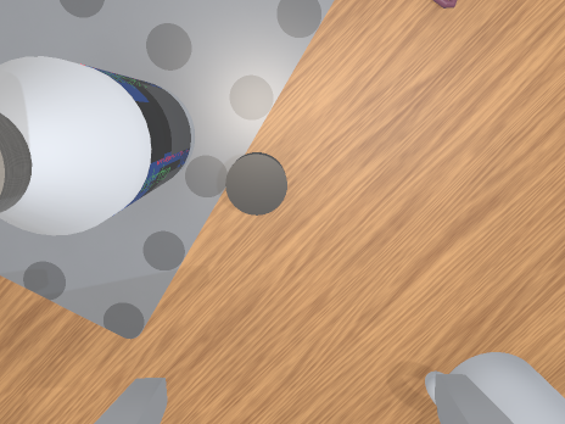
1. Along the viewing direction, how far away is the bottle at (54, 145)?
approximately 13.7 centimetres
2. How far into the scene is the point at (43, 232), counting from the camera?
approximately 16.8 centimetres
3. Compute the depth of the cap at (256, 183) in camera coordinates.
approximately 28.2 centimetres
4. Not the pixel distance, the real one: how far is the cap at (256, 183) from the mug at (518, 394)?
approximately 20.3 centimetres
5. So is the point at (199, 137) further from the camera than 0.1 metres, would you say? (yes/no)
yes
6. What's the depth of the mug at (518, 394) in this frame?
approximately 27.8 centimetres
